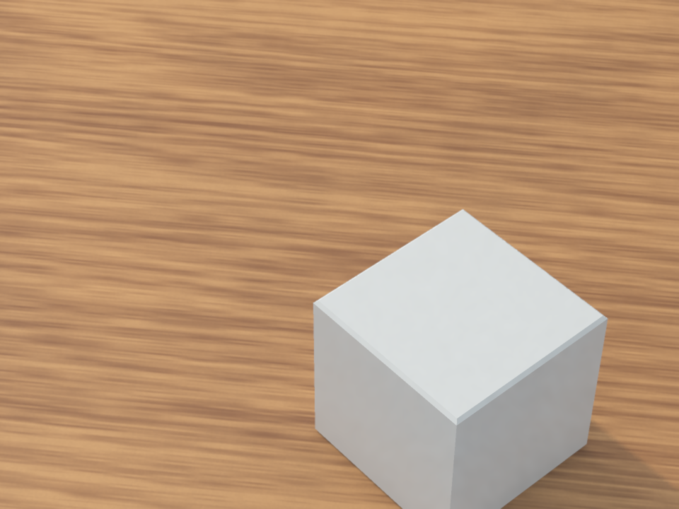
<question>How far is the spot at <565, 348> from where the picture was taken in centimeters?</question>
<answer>approximately 41.2 centimeters</answer>
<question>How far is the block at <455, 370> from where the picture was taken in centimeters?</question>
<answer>approximately 40.6 centimeters</answer>
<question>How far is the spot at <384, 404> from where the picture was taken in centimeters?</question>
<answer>approximately 41.9 centimeters</answer>
